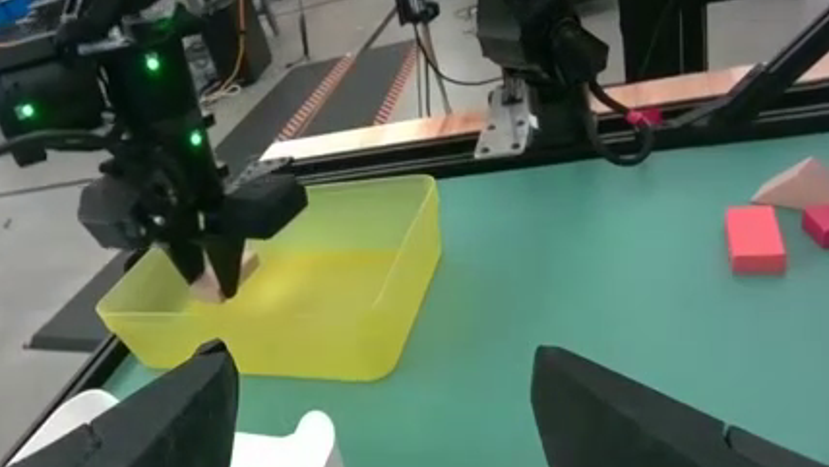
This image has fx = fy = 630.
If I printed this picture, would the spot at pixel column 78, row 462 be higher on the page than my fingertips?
no
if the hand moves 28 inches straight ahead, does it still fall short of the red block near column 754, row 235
no
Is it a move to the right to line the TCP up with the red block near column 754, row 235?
yes
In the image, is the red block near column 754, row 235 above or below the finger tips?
above
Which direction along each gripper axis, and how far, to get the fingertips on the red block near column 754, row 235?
11.0 inches to the right / 2.9 inches down / 12.3 inches forward
